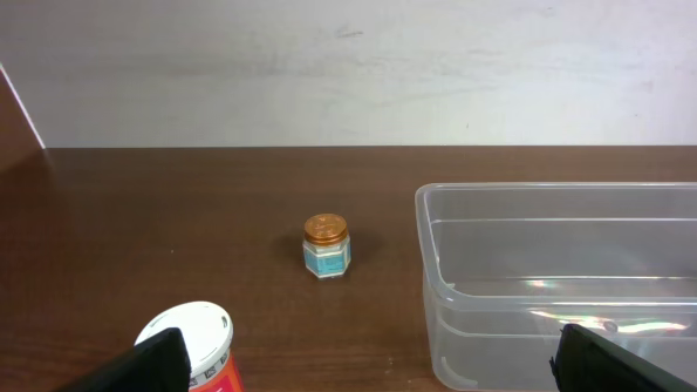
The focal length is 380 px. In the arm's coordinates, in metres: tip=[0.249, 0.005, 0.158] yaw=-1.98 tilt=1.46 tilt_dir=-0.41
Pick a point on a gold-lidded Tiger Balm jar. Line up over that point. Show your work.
Gold-lidded Tiger Balm jar: pixel (326, 248)
Going straight down, the gripper lands: below the image
Error right in the image ≈ -0.044 m
Error up in the image ≈ 0.208 m
Image right, in the arm's axes = (cos(yaw), sin(yaw)) = (cos(-1.98), sin(-1.98)) = (-0.398, -0.917)
Image up, in the arm's axes = (-sin(yaw), cos(yaw)) = (0.917, -0.398)
Move = error right · image right + error up · image up = -0.044 · (-0.398, -0.917) + 0.208 · (0.917, -0.398) = (0.208, -0.042) m
Goal = tip + move = (0.249, 0.005) + (0.208, -0.042) = (0.457, -0.037) m
Length of the move = √(0.208² + (-0.042)²) = 0.212 m
Lined up to begin with (within 0.02 m)? 0.212 ≥ 0.02, so no
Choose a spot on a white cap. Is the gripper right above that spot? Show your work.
White cap: pixel (199, 317)
Going straight down, the gripper lands: below the image
Error right in the image ≈ -0.076 m
Error up in the image ≈ 0.051 m
Image right, in the arm's axes = (cos(yaw), sin(yaw)) = (cos(-1.98), sin(-1.98)) = (-0.398, -0.917)
Image up, in the arm's axes = (-sin(yaw), cos(yaw)) = (0.917, -0.398)
Move = error right · image right + error up · image up = -0.076 · (-0.398, -0.917) + 0.051 · (0.917, -0.398) = (0.077, 0.049) m
Goal = tip + move = (0.249, 0.005) + (0.077, 0.049) = (0.326, 0.054) m
Length of the move = √(0.077² + 0.049²) = 0.091 m
Lined up (within 0.02 m)? 0.091 ≥ 0.02, so no
